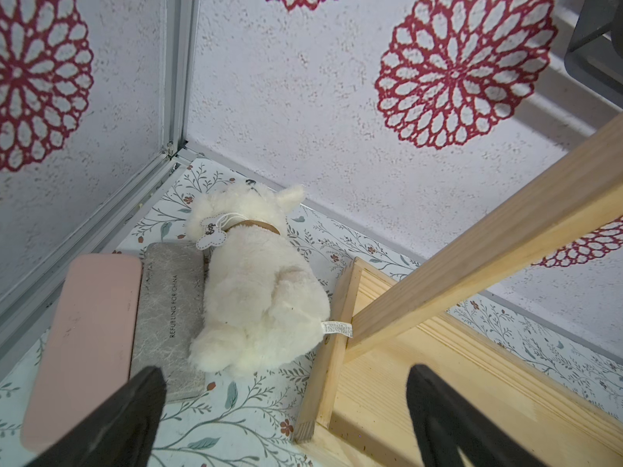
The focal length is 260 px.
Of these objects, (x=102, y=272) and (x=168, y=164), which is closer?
(x=102, y=272)

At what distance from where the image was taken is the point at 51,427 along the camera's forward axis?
0.187m

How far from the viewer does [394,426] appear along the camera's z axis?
33.0 cm

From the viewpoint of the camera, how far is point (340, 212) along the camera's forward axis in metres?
0.565

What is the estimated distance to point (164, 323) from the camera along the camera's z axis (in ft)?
0.834

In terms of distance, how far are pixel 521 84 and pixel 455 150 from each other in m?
0.106

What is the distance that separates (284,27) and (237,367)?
421 millimetres

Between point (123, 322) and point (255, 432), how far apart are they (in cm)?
16.8

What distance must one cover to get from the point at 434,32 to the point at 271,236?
32.6 cm

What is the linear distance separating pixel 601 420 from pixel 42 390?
73.0cm

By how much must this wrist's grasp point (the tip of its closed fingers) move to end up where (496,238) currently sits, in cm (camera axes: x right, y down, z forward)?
(11.9, -4.7, 7.3)

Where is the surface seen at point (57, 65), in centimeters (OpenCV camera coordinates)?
(-24.3, -15.1, 23.0)

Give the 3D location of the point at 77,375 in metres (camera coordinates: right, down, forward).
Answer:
(-0.200, 0.113, 0.208)

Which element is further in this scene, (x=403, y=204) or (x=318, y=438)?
(x=403, y=204)

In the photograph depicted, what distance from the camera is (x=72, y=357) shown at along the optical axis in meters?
0.212

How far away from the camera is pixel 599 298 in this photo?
1.983 feet

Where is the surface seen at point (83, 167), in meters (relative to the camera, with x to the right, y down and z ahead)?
(-0.290, -0.078, 0.311)

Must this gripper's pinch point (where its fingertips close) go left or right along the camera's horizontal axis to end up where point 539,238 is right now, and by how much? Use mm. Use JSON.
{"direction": "right", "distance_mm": 124}

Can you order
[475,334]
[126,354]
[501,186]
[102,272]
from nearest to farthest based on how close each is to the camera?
[126,354], [102,272], [475,334], [501,186]

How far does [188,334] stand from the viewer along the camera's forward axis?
0.257 m

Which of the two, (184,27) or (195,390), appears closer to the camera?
(195,390)

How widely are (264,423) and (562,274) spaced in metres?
0.652

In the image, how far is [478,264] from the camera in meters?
0.172

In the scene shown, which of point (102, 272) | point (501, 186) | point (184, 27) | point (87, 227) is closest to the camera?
point (102, 272)

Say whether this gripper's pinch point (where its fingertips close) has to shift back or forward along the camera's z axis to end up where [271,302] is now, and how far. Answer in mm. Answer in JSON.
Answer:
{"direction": "forward", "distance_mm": 142}

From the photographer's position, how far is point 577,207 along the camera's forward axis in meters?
0.132

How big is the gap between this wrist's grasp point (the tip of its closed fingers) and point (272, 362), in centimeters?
19.0
